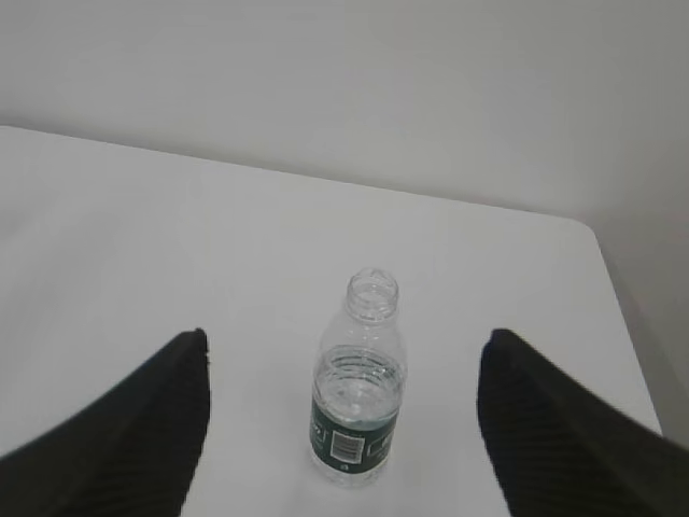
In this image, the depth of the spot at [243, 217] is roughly 63.2 centimetres.
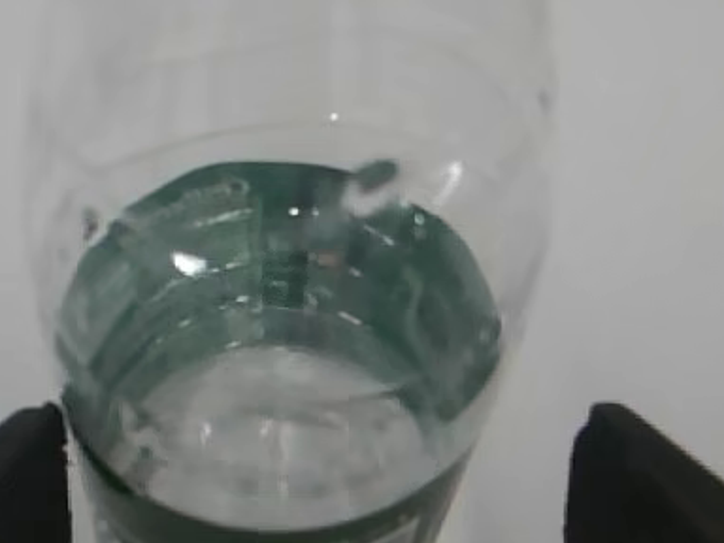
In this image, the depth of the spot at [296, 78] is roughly 29.0 centimetres.
